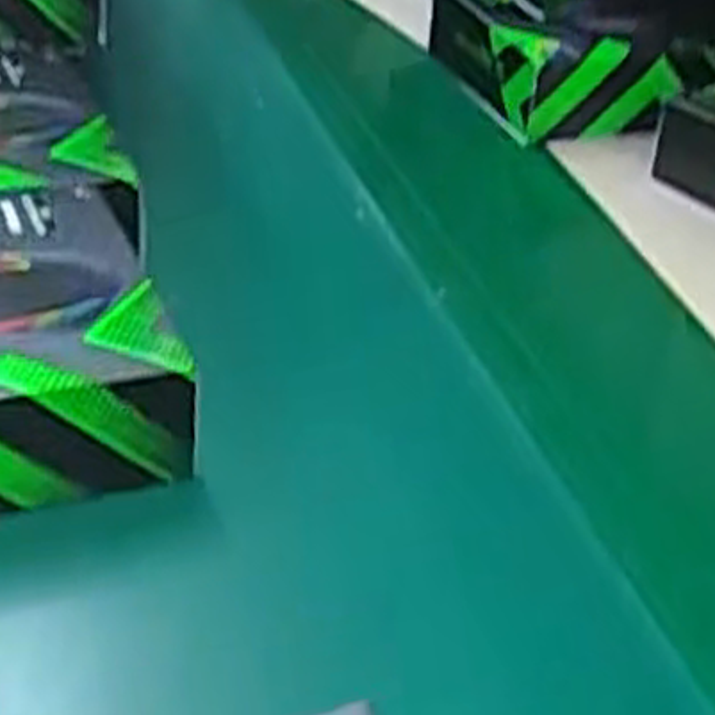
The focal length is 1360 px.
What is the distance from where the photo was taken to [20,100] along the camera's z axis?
679 millimetres

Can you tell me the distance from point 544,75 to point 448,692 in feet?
1.532

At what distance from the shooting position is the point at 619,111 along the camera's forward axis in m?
0.844

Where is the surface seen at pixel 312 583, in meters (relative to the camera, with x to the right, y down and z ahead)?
(-0.016, 0.084, 0.502)

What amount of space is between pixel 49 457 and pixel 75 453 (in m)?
0.010

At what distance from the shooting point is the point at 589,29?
2.943 ft

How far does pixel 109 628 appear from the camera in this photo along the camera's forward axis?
1.613 feet

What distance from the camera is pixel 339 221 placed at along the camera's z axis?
2.463 ft

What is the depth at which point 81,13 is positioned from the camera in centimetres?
74.9

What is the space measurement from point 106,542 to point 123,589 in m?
0.020

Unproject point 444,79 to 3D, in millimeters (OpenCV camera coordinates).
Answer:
(61, -190, 946)

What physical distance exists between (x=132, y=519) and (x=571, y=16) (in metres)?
0.542

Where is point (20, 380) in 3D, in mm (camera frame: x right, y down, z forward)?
(-120, 9, 489)

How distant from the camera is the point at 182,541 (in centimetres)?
50.5

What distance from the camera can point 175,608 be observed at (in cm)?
49.3

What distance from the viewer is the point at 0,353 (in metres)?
0.502
